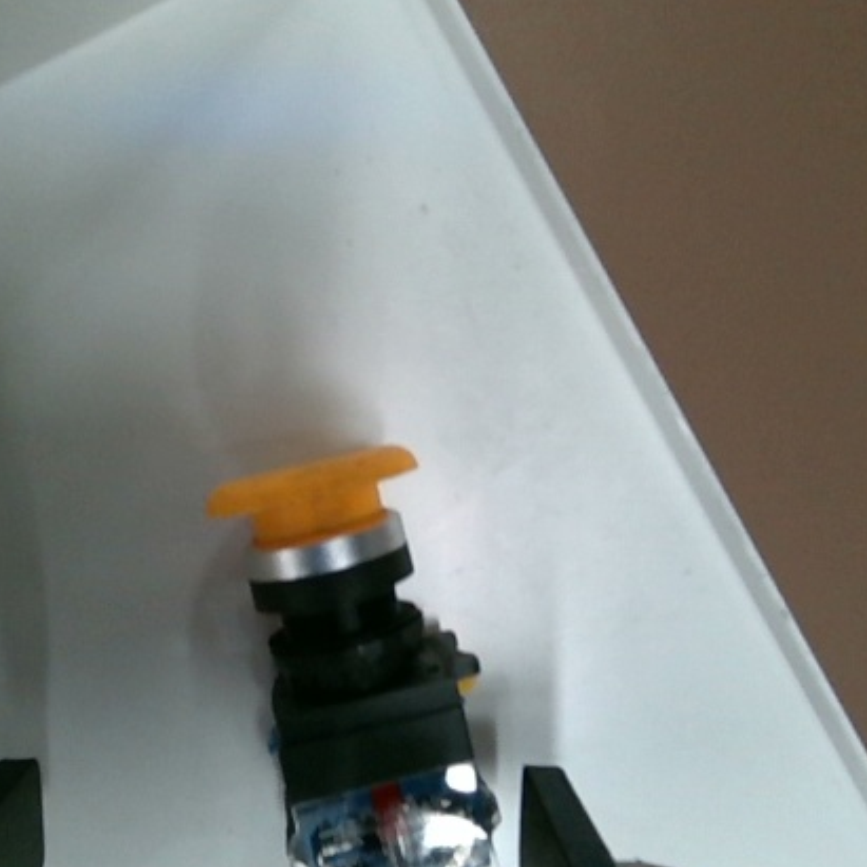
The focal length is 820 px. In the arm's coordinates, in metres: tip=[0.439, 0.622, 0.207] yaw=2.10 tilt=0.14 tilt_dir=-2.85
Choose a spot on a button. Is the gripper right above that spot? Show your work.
Button: pixel (349, 697)
Spot straight below the gripper: (289, 785)
Gap right in the image: about 0.012 m
Gap up in the image: about 0.022 m
Image right, in the arm's axes = (cos(yaw), sin(yaw)) = (cos(2.10), sin(2.10)) = (-0.505, 0.863)
Image up, in the arm's axes = (-sin(yaw), cos(yaw)) = (-0.863, -0.505)
Move = gap right * image right + gap up * image up = 0.012 * (-0.505, 0.863) + 0.022 * (-0.863, -0.505) = (-0.025, -0.001) m
Target = tip + move = (0.439, 0.622) + (-0.025, -0.001) = (0.414, 0.621) m
Distance to move = sqrt((-0.025)^2 + (-0.001)^2) = 0.025 m
Lined up (within 0.02 m)? 0.025 >= 0.02, so no
